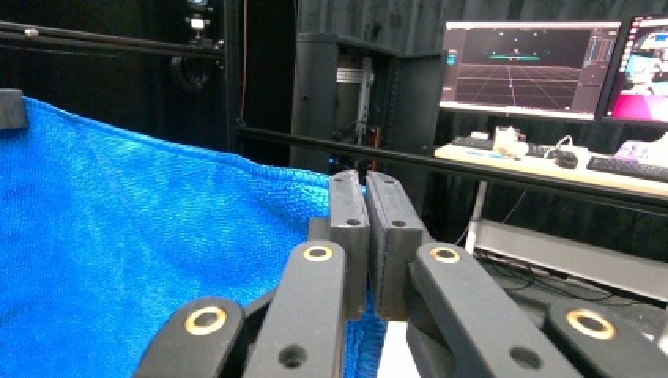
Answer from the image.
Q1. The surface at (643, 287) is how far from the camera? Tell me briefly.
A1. Maybe 131 cm.

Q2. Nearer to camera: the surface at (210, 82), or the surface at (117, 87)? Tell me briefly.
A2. The surface at (117, 87), it seems.

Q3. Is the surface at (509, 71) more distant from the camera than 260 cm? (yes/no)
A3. No.

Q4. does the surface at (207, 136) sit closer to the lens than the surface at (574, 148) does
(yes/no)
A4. No.

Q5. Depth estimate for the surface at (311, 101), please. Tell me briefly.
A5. The surface at (311, 101) sits about 169 cm away.

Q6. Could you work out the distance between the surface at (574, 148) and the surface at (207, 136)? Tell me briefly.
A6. 151 cm or so.

